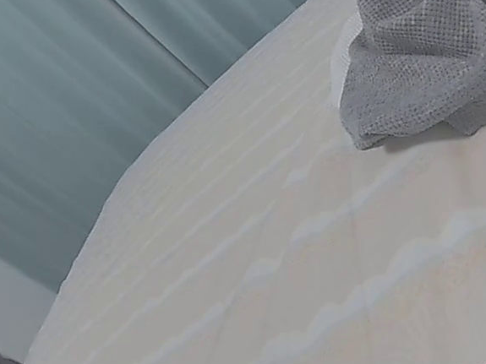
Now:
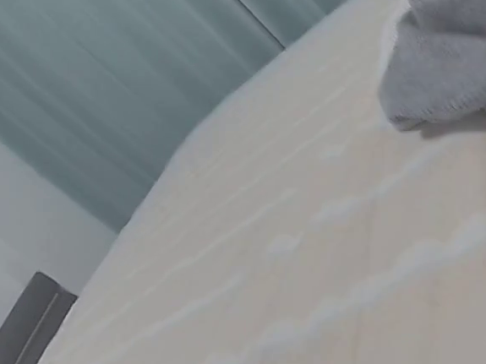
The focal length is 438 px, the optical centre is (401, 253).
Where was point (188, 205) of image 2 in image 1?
[138, 249]
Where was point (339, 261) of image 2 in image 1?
[329, 273]
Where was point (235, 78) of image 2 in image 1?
[160, 119]
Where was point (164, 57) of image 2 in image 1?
[86, 104]
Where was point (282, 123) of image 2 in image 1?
[229, 157]
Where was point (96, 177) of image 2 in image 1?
[25, 235]
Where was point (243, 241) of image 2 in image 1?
[215, 272]
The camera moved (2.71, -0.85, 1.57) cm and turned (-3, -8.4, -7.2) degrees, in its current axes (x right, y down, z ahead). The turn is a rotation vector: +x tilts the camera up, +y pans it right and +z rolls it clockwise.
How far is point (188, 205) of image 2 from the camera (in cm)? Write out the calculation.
Same point in image 1: (138, 249)
Lens distortion: too large to triangulate
Depth by eye ≈ 57.8 cm
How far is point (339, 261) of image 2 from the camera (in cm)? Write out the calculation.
Same point in image 1: (329, 273)
Lens distortion: small
With the camera's turn undone = (329, 273) rotated by (3, 8.4, 7.2) degrees = (393, 245)
Disparity in x = 393 - 339 = 54 px
Pixels from centre = 393 - 401 = -8 px
Depth = (focal length * move right - pixels from centre * move ahead) / disparity = (438 * 2.71 - (-8) * 1.57) / 54 = (1186.98 - (-12.56)) / 54 = 1199.54 / 54 = 22.2 cm
